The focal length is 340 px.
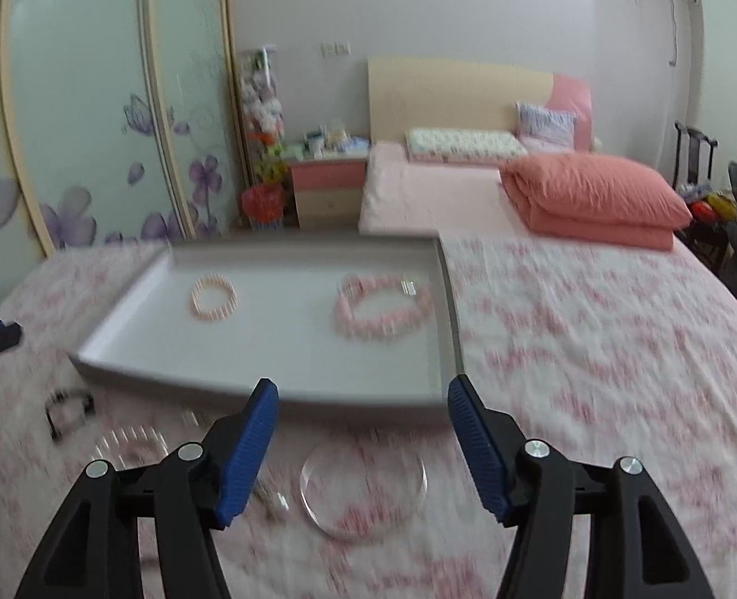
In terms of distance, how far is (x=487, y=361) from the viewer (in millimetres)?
246

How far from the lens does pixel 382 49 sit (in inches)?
65.50

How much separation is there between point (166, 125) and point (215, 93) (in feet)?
1.907

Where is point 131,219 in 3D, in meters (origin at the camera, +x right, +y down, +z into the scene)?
(-0.970, -0.325, 1.131)

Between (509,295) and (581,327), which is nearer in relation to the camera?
(581,327)

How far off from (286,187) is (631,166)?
1.858 m

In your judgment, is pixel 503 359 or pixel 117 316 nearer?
pixel 503 359

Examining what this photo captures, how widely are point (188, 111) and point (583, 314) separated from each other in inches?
72.76

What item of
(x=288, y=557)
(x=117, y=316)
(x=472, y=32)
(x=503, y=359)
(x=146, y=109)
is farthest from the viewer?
(x=472, y=32)

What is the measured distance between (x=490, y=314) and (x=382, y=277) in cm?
10.7

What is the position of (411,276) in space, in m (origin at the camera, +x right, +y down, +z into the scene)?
(0.041, -0.022, 0.328)

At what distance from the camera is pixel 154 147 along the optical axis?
3.949 ft

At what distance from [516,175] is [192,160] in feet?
5.109

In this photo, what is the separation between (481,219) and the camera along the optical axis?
112.2cm

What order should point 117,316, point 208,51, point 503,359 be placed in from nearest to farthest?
point 503,359 → point 117,316 → point 208,51

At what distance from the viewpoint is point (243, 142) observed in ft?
6.604

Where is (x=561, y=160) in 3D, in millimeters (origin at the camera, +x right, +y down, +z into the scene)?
(699, -499, 1020)

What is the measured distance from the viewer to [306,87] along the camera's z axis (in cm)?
183.0

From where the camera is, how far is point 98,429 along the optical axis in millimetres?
194

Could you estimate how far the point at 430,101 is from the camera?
1.784m

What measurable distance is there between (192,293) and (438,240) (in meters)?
0.263

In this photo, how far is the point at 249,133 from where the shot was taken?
1.889 meters

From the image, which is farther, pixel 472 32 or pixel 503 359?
pixel 472 32
